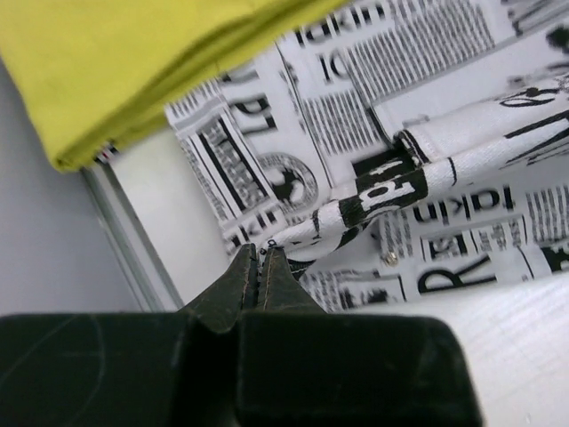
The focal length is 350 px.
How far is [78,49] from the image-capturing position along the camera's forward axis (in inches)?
10.38

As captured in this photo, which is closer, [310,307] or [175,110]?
[310,307]

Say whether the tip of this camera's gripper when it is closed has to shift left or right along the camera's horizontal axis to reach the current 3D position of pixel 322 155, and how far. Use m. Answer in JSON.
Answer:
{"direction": "right", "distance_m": 0.035}

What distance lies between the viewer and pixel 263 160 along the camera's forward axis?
23.7 cm

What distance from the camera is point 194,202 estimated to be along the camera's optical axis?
0.845 ft

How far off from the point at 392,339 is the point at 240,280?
2.89 inches

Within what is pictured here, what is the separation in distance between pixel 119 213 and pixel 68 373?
28.3cm

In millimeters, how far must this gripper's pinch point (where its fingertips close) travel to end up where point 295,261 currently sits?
17

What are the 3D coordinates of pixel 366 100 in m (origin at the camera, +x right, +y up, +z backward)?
(0.059, 0.077, -0.230)

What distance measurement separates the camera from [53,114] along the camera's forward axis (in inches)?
10.03

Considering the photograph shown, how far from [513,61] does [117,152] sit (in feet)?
0.928

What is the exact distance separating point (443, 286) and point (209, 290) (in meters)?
0.163

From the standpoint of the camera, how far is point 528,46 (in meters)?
0.208

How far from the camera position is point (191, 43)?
0.745ft

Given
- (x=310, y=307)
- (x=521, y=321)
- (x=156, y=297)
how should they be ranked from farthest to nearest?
(x=156, y=297), (x=521, y=321), (x=310, y=307)

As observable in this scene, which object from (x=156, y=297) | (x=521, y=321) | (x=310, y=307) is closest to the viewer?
(x=310, y=307)

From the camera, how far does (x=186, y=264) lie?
252 mm

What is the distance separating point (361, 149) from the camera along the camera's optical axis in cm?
22.7

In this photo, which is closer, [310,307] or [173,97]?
[310,307]

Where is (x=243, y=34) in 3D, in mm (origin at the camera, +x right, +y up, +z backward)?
(-23, 123, -234)

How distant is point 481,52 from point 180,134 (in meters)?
0.203

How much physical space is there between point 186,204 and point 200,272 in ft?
0.170

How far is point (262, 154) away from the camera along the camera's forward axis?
0.237 m

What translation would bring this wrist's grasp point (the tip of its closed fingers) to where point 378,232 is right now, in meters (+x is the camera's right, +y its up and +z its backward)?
(0.067, 0.007, -0.063)

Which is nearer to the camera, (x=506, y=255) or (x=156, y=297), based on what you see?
(x=506, y=255)

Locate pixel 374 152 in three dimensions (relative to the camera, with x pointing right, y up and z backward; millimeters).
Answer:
(63, 41, -225)

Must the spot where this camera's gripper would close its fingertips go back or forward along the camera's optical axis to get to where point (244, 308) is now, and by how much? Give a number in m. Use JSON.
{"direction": "back", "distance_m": 0.066}
